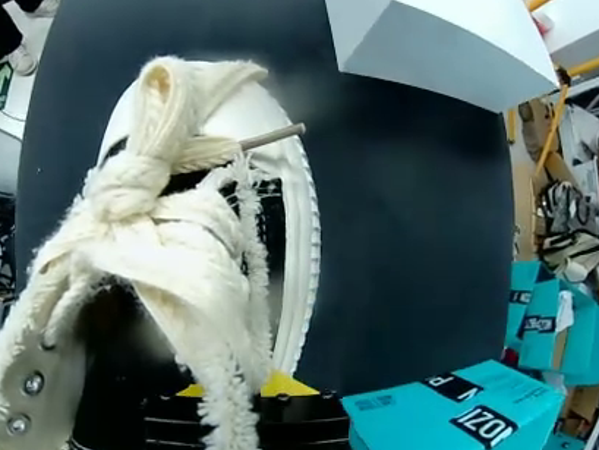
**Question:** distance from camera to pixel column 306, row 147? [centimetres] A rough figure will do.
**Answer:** 33 cm

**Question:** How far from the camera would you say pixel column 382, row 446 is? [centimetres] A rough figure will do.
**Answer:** 22 cm

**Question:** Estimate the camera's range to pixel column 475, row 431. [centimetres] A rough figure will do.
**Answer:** 22 cm

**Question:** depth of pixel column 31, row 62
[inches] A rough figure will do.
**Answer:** 34 in

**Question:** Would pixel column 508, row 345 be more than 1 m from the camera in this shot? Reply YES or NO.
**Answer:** NO

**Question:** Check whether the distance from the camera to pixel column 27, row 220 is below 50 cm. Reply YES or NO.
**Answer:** YES

